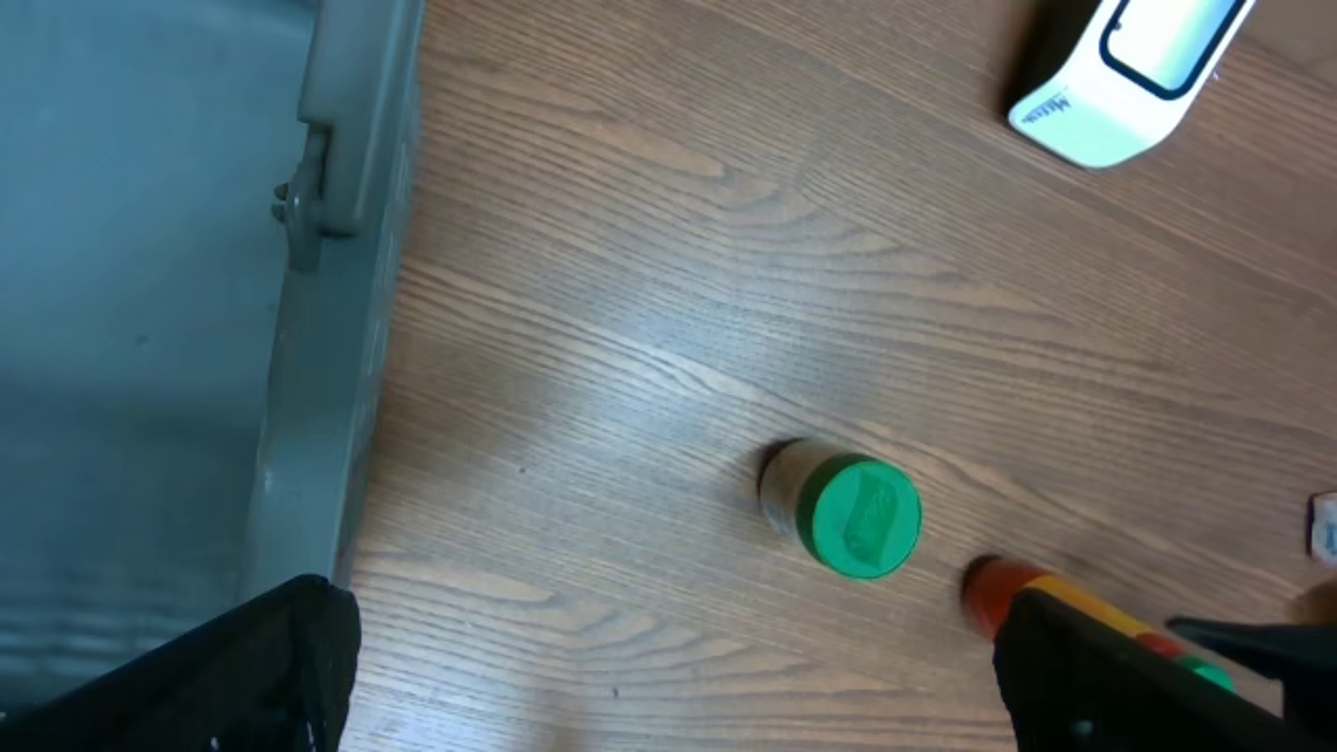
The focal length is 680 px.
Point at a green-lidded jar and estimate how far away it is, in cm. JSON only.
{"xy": [838, 498], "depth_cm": 36.0}
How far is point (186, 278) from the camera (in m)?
0.358
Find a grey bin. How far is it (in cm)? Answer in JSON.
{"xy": [197, 312], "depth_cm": 35.9}
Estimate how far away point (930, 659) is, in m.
0.475
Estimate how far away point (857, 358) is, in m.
0.451
